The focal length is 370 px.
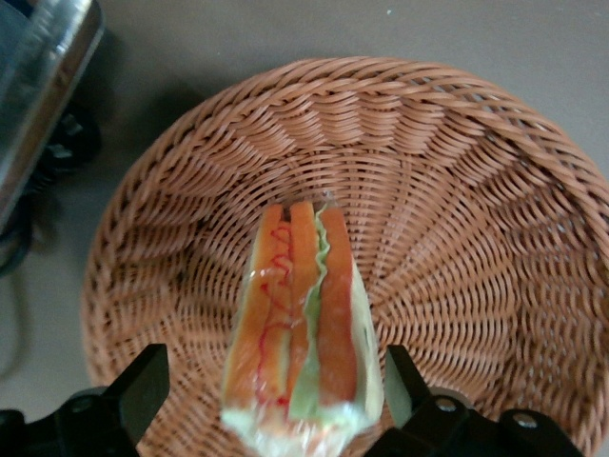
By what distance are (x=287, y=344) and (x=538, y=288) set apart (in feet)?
0.550

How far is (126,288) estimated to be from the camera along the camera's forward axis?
0.206 m

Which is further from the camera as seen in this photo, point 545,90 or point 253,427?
point 545,90

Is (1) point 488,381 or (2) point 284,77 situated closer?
(2) point 284,77

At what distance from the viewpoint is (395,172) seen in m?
0.214

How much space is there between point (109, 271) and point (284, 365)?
0.390 ft

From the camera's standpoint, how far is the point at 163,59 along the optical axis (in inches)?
8.56

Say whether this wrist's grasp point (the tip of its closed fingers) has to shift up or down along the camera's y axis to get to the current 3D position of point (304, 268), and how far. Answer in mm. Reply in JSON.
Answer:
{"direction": "up", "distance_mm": 37}

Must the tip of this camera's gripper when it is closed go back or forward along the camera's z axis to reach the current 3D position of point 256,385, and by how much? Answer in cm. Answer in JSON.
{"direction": "back", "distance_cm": 4.0}

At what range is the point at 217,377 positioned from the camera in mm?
250

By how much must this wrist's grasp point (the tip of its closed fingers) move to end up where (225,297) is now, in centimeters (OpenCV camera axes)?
(-4.0, -1.2, 7.1)

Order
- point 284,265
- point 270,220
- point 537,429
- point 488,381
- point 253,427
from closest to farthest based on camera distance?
point 537,429 < point 253,427 < point 284,265 < point 270,220 < point 488,381

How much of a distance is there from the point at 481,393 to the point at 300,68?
231mm

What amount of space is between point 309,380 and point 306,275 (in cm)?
4.5

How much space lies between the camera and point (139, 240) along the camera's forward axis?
0.199m

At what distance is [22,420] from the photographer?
10.6cm

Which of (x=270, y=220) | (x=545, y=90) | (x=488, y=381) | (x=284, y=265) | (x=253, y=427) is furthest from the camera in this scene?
(x=488, y=381)

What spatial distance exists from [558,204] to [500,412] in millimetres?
140

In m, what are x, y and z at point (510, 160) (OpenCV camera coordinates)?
(0.101, -0.036, 0.182)

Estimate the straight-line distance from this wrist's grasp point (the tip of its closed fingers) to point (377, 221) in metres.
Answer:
0.097

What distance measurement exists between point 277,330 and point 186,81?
0.538ft

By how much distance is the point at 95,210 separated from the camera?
0.240 metres

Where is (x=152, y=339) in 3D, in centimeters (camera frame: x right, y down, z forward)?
(-9.6, 6.6, 22.9)

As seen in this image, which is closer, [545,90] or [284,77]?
[284,77]

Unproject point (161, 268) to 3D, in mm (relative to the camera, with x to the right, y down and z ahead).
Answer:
(-89, 21, 224)

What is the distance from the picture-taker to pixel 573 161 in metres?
0.167

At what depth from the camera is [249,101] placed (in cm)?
16.6
